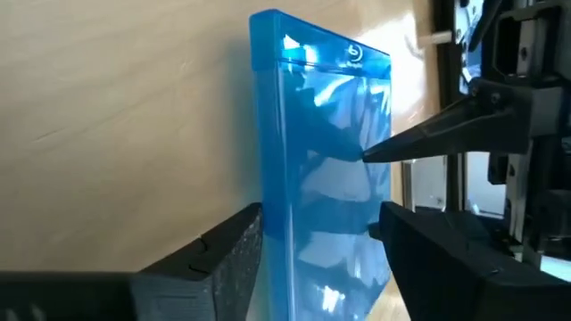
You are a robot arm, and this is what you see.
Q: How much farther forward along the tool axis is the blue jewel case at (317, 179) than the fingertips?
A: 1.6cm
